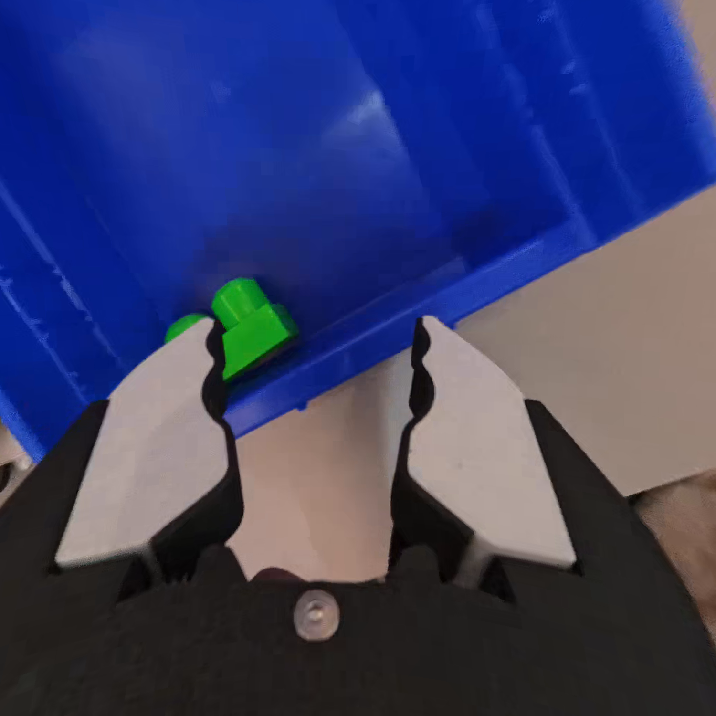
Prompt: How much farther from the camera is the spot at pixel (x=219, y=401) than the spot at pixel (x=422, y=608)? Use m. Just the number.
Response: 0.048

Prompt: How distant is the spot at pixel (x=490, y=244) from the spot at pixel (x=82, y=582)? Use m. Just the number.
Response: 0.203

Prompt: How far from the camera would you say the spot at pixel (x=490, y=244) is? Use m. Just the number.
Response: 0.200

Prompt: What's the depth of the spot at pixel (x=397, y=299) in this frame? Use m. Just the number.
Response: 0.192

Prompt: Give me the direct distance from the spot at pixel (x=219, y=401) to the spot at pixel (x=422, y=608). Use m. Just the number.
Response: 0.069

